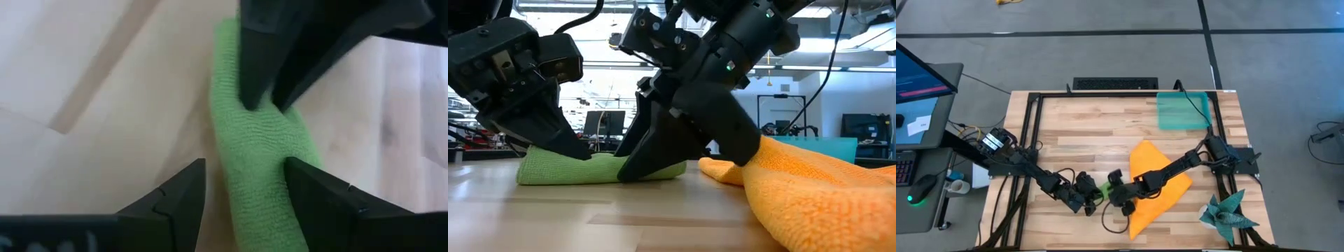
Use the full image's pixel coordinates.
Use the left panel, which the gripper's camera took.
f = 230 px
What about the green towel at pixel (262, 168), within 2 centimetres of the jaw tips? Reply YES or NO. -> YES
